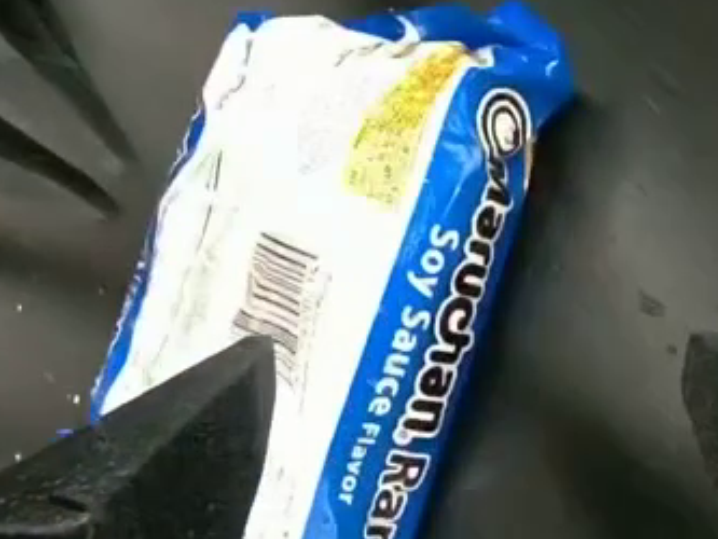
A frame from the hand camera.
- i need the depth for the packet at x=328, y=279
(in centimeters)
It may not be in the frame, in which case answer missing.
- 13.4 cm
